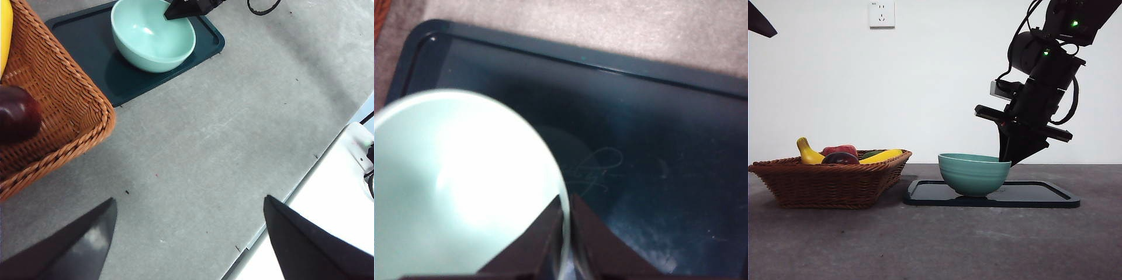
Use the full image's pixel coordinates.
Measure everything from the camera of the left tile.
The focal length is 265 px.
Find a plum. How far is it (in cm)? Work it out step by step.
Position in the image: (17, 114)
Edges: (20, 88), (20, 142)
Apparent span = 142 − 88 = 54 px
Physical span ≈ 5.6 cm
Distance from the camera = focal length × physical span / apparent span = 265 × 5.6 / 54 = 27.5 cm
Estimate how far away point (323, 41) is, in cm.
60.7
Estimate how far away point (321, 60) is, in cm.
57.4
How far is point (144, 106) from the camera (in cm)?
38.4
